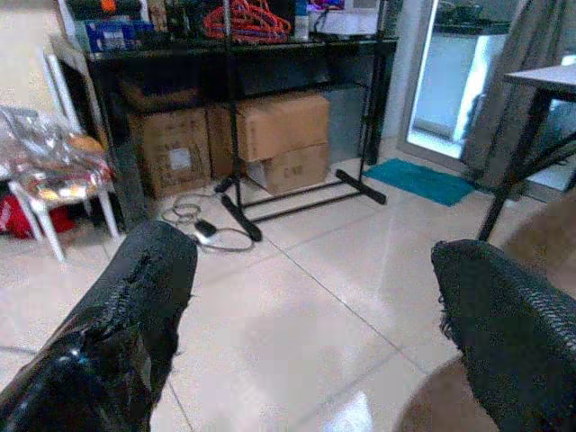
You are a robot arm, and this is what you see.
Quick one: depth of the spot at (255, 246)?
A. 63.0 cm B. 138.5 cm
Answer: B.
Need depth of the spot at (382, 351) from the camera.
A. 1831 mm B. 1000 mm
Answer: B.
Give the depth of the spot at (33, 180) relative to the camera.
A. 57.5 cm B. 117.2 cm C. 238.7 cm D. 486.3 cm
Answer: B.
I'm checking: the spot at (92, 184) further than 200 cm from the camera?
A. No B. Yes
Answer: A.
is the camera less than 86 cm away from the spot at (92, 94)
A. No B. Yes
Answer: A.
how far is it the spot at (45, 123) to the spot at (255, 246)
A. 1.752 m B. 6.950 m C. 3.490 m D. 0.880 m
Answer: D.
